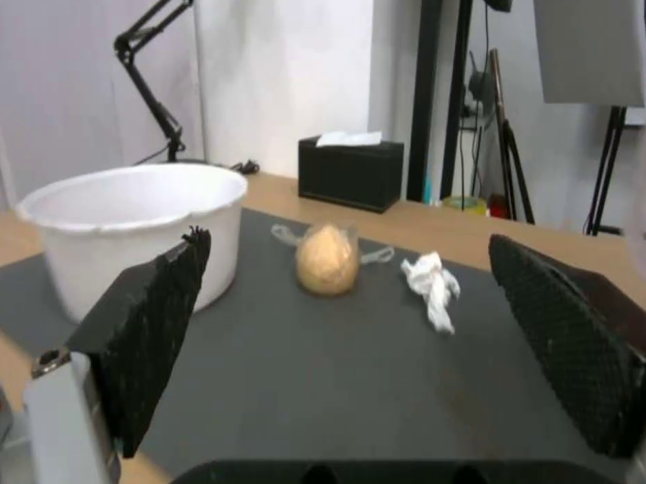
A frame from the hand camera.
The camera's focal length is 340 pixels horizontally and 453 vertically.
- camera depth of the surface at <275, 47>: 89 cm.
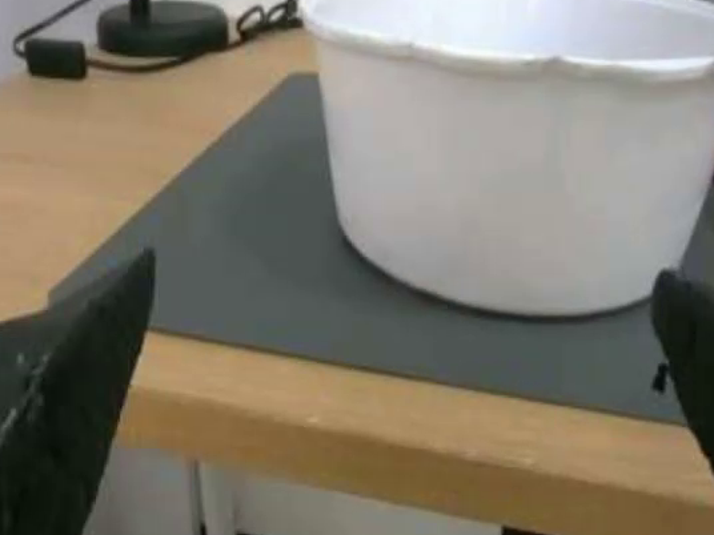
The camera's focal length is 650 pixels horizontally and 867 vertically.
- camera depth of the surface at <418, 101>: 27 cm.
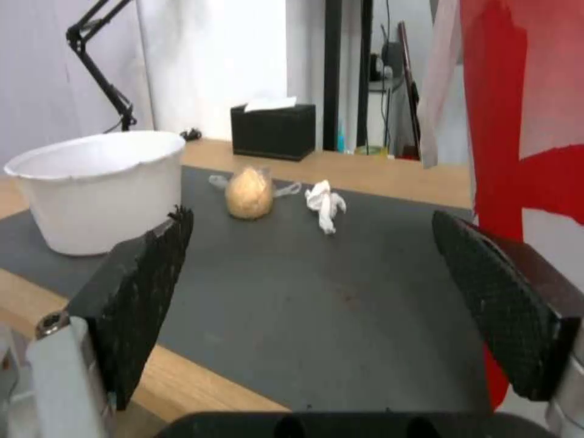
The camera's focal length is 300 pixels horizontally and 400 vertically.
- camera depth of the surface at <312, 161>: 76 cm.
